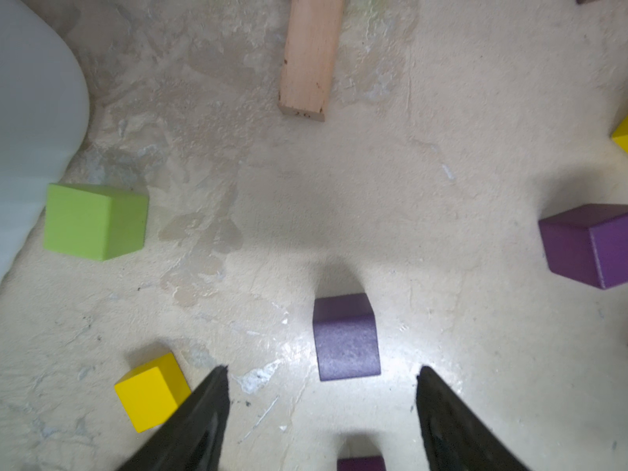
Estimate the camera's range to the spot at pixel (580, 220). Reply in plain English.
The spot at pixel (580, 220) lies at roughly 121 mm from the camera.
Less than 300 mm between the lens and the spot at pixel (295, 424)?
Yes
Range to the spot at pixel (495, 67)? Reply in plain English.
The picture puts the spot at pixel (495, 67) at a depth of 134 mm.
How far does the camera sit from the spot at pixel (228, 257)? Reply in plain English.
From the lens, the spot at pixel (228, 257) is about 156 mm away.
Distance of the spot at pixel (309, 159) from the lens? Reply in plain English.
From the look of it, the spot at pixel (309, 159) is 146 mm from the camera.
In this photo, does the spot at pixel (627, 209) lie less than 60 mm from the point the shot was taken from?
No
